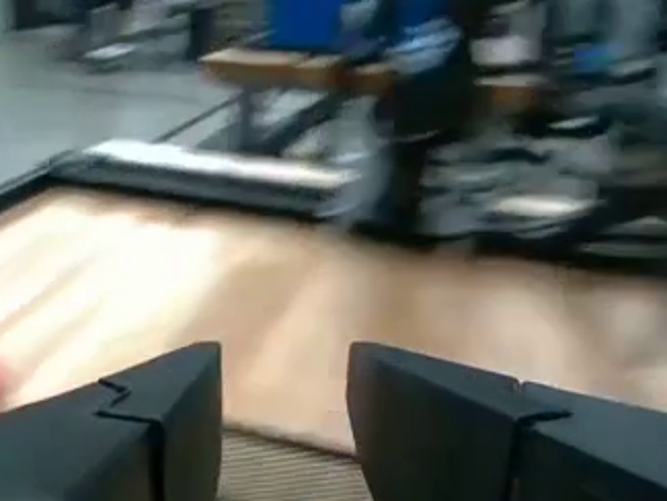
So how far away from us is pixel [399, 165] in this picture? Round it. 62 cm
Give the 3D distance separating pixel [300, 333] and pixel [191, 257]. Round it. 14 cm
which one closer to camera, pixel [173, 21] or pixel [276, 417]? pixel [276, 417]
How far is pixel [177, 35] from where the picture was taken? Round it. 532 cm
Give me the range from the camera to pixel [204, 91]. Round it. 482 cm
